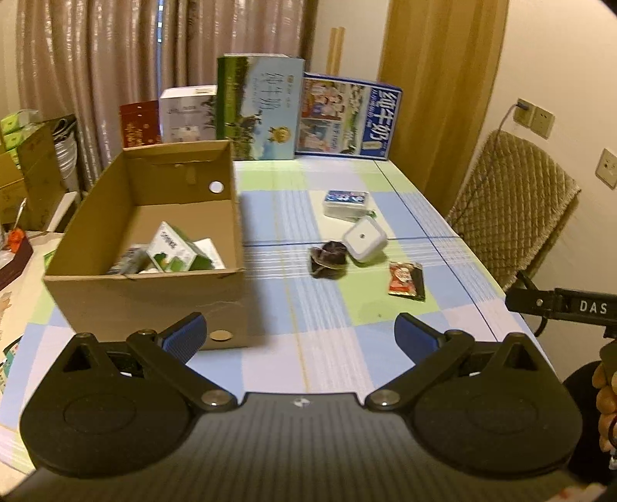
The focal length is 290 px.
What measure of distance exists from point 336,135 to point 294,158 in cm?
13.6

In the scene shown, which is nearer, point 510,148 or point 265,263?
point 265,263

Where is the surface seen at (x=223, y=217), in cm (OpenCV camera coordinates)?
(-14.4, -5.1, 51.7)

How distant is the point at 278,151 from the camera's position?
71.9 centimetres

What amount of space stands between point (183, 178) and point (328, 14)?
1.131 meters

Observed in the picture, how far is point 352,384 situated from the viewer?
30.0 cm

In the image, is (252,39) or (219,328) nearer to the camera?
(219,328)

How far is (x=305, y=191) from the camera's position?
0.625 m

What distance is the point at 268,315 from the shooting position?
0.368 metres

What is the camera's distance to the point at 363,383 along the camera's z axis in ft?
0.989

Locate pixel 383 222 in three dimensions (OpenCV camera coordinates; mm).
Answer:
(167, -47, 567)

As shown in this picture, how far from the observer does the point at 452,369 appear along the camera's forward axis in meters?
0.071

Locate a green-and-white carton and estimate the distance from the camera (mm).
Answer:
(174, 251), 356 mm

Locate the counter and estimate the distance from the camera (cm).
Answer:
(320, 328), 35.9 cm

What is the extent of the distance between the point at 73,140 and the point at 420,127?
1.672m

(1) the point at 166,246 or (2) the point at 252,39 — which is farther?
(2) the point at 252,39

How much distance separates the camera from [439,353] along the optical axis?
0.253 ft

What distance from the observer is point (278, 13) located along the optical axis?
1.170 meters

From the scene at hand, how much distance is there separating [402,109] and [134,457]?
985 mm
